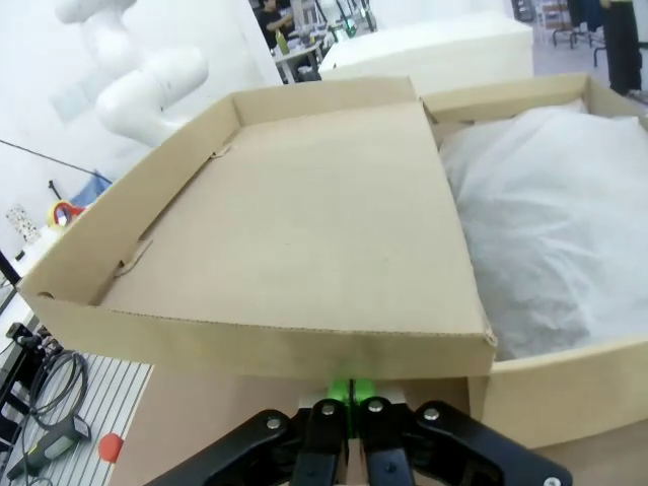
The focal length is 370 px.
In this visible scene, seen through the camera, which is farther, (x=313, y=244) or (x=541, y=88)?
(x=541, y=88)

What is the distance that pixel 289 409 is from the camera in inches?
11.12

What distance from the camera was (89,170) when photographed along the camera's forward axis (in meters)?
1.976

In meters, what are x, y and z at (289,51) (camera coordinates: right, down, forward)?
(-0.287, -1.605, 2.781)

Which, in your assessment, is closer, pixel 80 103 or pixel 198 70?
pixel 198 70

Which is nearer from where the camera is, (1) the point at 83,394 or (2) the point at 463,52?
(2) the point at 463,52

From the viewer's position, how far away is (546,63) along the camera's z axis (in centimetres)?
301.9

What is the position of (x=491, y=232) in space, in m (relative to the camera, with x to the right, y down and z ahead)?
(0.123, -0.008, 0.252)

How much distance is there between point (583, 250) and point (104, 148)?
245.3 cm

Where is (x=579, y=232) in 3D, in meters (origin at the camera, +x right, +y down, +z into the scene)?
(0.166, -0.008, 0.199)

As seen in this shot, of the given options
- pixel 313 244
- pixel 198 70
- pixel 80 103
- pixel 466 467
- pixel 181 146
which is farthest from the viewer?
pixel 80 103

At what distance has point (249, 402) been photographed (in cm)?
30.2

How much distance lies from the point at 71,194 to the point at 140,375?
209.3 centimetres

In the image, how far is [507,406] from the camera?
0.142 meters

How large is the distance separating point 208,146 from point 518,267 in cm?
27.3

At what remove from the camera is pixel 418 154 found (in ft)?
0.817

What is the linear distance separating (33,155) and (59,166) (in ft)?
0.679

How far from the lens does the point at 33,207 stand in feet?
6.271

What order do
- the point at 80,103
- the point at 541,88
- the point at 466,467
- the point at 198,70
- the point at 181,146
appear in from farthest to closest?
the point at 80,103
the point at 198,70
the point at 541,88
the point at 181,146
the point at 466,467

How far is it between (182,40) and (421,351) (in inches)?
73.44

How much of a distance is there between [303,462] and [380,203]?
151 mm

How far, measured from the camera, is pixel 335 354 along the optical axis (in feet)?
0.370

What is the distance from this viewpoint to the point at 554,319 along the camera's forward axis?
0.173 metres
